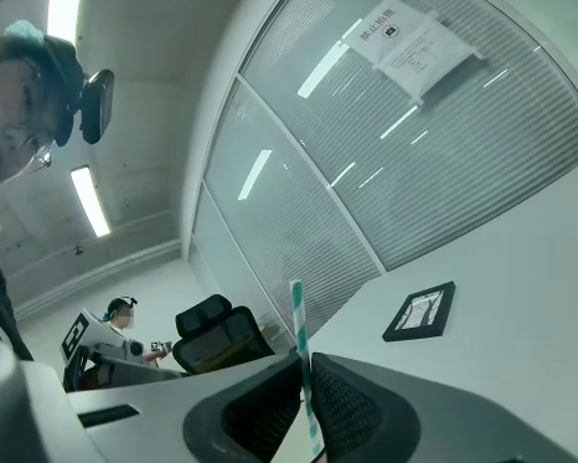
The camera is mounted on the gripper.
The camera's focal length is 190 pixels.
what depth is the point at (x=197, y=119) at
Tell me briefly.
Close to 174.0 cm.

Could you work out the distance between the chair at (x=215, y=320) and the point at (x=447, y=111)? Tell me briefly.
They're about 150.9 cm apart.

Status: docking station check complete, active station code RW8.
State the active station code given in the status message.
RW8

nearer the camera? the point at (x=448, y=353) or the chair at (x=215, y=320)
Tell me briefly.
The point at (x=448, y=353) is closest.

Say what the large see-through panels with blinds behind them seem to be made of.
Glass

How far is the point at (x=427, y=116) from the point at (x=155, y=164)? Tell me briefly.
roughly 333.7 cm

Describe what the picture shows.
A tilted, wide-angle view of an office-like room shows a gripper holding a green and white striped stick, with a large glass partition, an office chair and a couple of people in view.

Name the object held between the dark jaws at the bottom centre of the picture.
A striped straw

